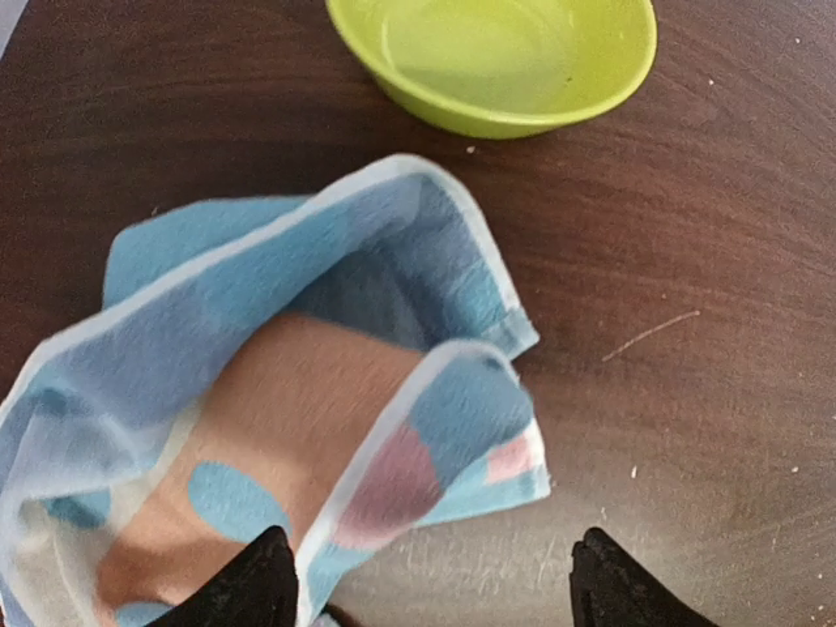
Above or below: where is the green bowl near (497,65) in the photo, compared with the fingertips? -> Above
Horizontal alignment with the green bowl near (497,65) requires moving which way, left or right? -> right
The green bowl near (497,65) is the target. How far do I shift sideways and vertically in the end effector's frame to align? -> Right: 0.025 m, up: 0.119 m
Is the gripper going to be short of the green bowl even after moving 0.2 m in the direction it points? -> Nope
